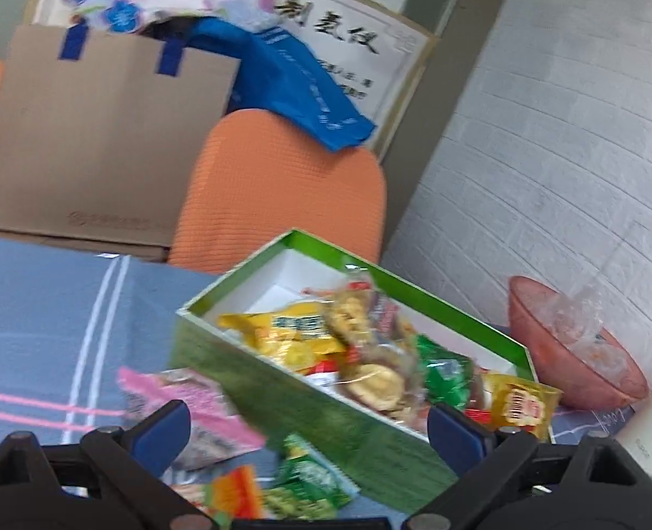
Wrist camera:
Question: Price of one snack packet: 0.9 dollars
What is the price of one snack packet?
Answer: One snack packet costs 0.9 dollars.

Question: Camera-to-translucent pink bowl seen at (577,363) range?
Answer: 363 mm

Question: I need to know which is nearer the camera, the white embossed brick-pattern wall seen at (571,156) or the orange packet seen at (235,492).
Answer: the orange packet

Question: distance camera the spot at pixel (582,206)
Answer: 622 mm

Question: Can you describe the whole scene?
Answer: A green box with a white interior sits on a blue striped tablecloth, holding colorful snack packets, with a few more packets lying in front of it. Behind the table are an orange chair, a large cardboard box and a blue bag, with a reddish bowl off to the right near a pale brick-patterned wall. Dark gripper fingers show at the bottom of the view.

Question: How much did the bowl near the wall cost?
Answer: The photo doesn't show what the bowl cost, so I can't tell.

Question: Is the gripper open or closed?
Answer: The gripper is open, with its two fingers spread apart.

